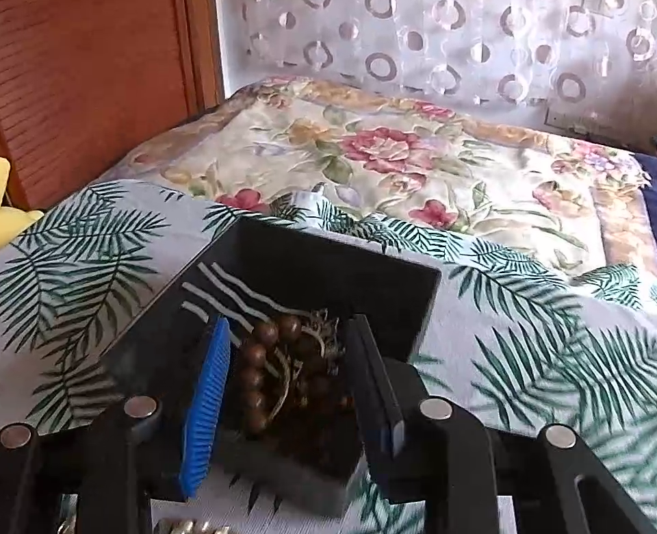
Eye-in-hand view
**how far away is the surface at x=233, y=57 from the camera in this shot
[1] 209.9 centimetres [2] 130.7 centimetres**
1

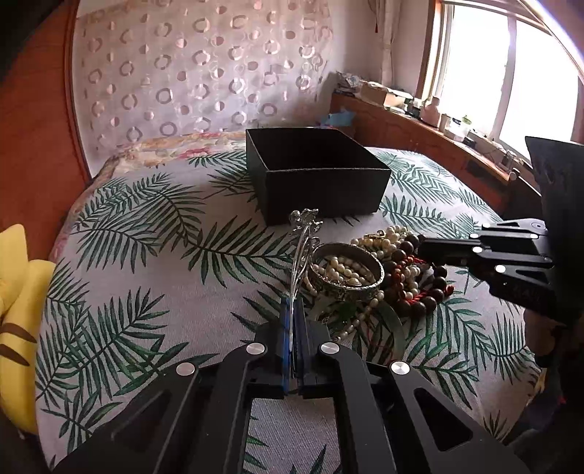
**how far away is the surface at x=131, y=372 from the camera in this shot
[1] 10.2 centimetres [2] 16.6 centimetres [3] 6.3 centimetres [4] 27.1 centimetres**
1

